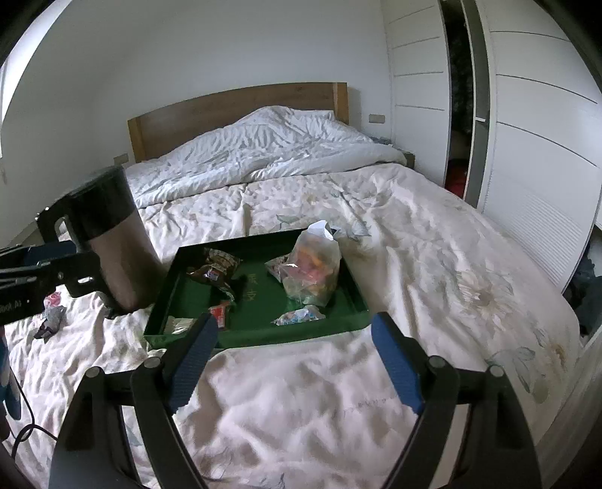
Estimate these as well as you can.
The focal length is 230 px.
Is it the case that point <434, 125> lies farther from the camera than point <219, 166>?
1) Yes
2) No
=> 1)
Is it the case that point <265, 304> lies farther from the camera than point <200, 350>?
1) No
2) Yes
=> 2)
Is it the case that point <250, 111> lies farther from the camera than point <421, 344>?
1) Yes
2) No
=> 1)
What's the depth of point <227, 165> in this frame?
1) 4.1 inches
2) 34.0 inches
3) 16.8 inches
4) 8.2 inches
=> 2)
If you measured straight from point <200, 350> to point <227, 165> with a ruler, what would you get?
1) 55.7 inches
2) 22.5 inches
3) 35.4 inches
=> 3)
